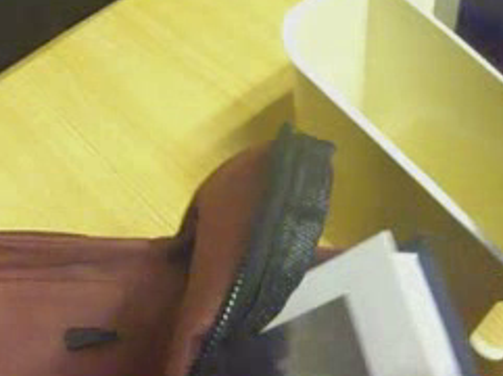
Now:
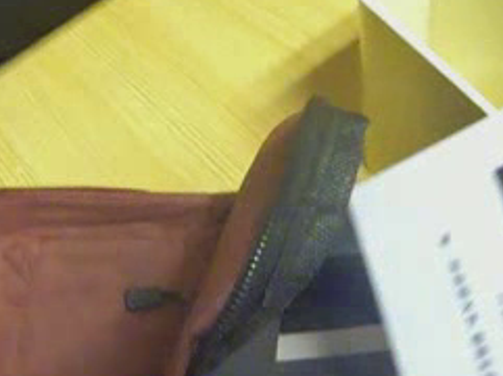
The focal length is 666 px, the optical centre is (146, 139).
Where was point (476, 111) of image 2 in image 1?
[406, 175]
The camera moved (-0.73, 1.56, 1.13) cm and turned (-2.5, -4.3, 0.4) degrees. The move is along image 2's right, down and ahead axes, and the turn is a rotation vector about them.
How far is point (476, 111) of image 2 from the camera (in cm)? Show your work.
In image 1: (406, 175)
Lens distortion: too large to triangulate
Depth ≈ 28.6 cm
